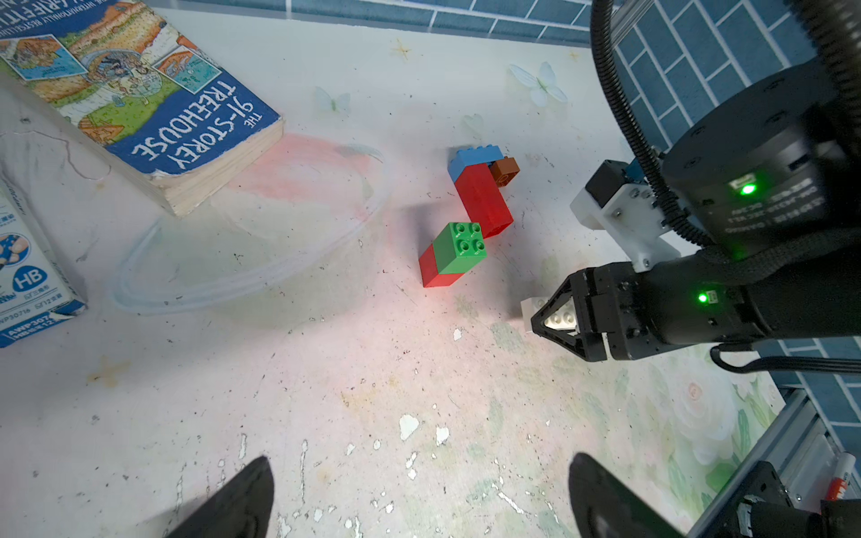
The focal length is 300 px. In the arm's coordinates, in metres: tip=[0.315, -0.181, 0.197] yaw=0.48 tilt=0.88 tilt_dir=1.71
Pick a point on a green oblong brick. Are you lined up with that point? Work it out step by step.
Green oblong brick: pixel (458, 243)
Going straight down, the gripper lands at: (340, 425)
Gap right in the image: about 0.078 m
Gap up in the image: about 0.137 m
Image right, in the arm's axes = (cos(yaw), sin(yaw)) = (cos(0.48), sin(0.48)) = (0.887, 0.462)
Image up, in the arm's axes = (-sin(yaw), cos(yaw)) = (-0.462, 0.887)
Move = gap right * image right + gap up * image up = 0.078 * (0.887, 0.462) + 0.137 * (-0.462, 0.887) = (0.006, 0.158) m
Goal = tip + move = (0.315, -0.181) + (0.006, 0.158) = (0.321, -0.023) m
Distance to move = sqrt(0.006^2 + 0.158^2) = 0.158 m
Lined up (within 0.02 m)? 0.158 >= 0.02, so no
